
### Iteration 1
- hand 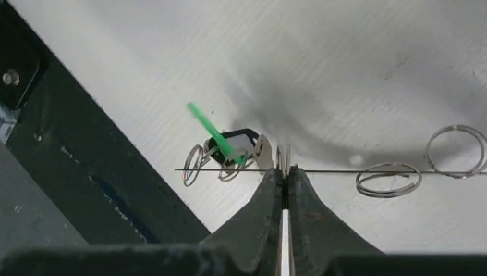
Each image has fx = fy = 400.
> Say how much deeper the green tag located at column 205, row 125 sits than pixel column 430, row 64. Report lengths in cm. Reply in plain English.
7 centimeters farther.

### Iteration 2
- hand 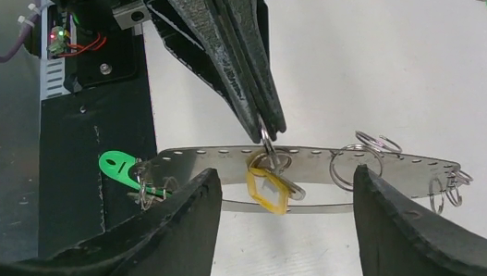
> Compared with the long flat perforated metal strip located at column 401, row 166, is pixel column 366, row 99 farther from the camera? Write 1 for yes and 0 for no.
1
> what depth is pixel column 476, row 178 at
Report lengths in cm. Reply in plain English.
I'd say 40 centimeters.
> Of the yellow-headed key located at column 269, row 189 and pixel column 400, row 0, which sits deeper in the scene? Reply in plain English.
Pixel column 400, row 0 is the more distant one.

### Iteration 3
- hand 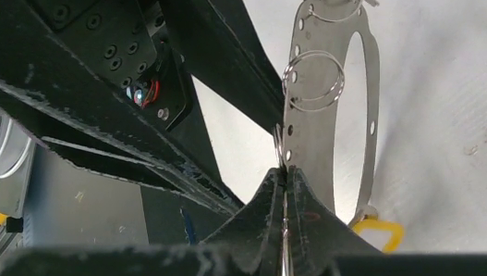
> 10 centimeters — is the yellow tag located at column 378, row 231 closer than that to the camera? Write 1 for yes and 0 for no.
0
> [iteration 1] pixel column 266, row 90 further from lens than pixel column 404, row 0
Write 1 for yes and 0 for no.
1

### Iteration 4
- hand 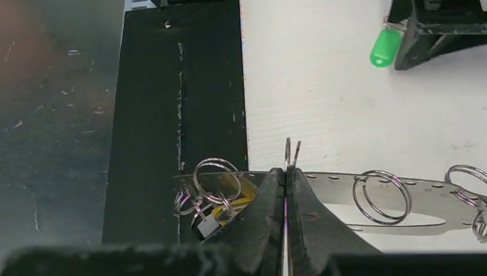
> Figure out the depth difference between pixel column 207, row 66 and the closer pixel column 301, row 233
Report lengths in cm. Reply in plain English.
Pixel column 207, row 66 sits 33 centimeters further back.

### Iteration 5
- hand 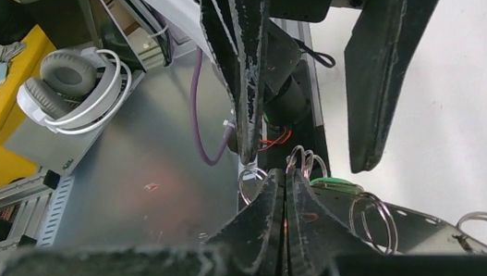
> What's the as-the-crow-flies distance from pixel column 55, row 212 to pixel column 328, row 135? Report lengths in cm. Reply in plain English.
It comes to 48 centimeters.

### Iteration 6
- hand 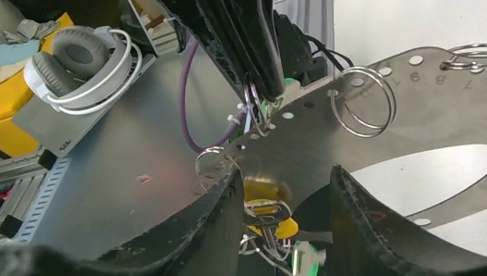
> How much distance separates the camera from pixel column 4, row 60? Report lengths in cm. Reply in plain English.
Pixel column 4, row 60 sits about 253 centimeters away.
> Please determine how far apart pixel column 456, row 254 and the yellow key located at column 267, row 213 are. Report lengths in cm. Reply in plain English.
About 12 centimeters.
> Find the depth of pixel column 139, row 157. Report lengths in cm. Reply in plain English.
I'd say 62 centimeters.
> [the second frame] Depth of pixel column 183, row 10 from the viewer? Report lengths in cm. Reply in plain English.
Maybe 14 centimeters.
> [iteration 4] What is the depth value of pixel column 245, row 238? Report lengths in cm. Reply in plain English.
Somewhere near 8 centimeters.
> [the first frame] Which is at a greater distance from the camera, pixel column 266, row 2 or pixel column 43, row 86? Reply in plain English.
Pixel column 43, row 86 is further.
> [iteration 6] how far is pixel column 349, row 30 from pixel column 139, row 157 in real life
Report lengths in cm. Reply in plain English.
About 36 centimeters, straight-line.
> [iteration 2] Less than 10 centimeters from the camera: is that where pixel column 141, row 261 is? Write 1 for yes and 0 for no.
1
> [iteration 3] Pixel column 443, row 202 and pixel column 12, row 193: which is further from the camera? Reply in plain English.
The more distant is pixel column 12, row 193.
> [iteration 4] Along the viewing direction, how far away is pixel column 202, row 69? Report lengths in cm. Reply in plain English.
Looks like 41 centimeters.
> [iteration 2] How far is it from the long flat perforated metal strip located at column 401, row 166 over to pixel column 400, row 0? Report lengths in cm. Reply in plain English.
41 centimeters or so.
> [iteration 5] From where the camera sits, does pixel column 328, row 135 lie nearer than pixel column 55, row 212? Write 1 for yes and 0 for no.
1
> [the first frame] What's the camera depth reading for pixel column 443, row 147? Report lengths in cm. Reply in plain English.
23 centimeters, roughly.
